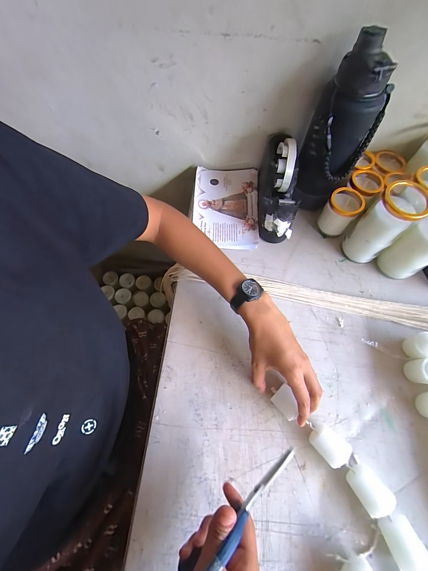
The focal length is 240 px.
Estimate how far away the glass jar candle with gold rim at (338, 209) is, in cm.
47.5
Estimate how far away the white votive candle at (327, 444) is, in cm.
33.7
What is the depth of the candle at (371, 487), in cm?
31.4
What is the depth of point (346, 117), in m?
0.366
